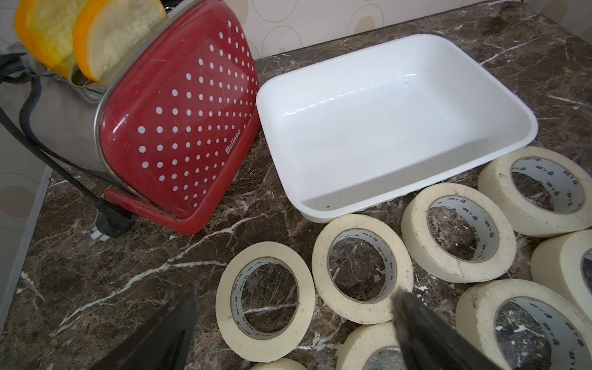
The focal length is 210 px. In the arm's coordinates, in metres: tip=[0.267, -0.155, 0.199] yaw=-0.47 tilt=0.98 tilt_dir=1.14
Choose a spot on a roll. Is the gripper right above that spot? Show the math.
Roll: at (257, 346)
Spot straight below the gripper: (303, 305)
Error right in the image ~ -0.049 m
Error up in the image ~ -0.036 m
Image right, in the arm's axes = (cos(yaw), sin(yaw)) = (cos(-0.47), sin(-0.47)) = (0.892, -0.453)
Image up, in the arm's axes = (-sin(yaw), cos(yaw)) = (0.453, 0.892)
Move = error right * image right + error up * image up = -0.049 * (0.892, -0.453) + (-0.036) * (0.453, 0.892) = (-0.060, -0.010) m
Target = tip + move = (0.267, -0.155) + (-0.060, -0.010) = (0.207, -0.165) m
Length of the move = sqrt((-0.060)**2 + (-0.010)**2) = 0.061 m
Lined up (within 0.02 m)? 0.061 >= 0.02, so no
